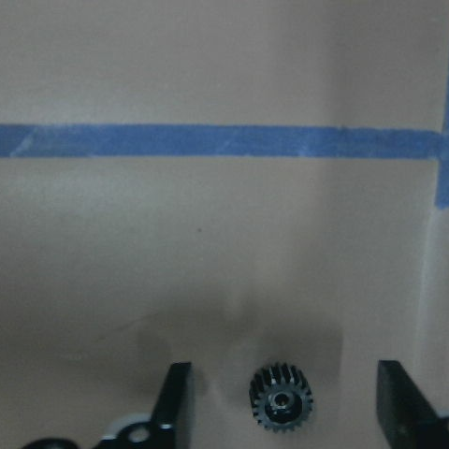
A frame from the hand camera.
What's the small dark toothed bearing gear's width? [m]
Approximately 0.022m
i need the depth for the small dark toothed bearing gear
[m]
Approximately 0.154m
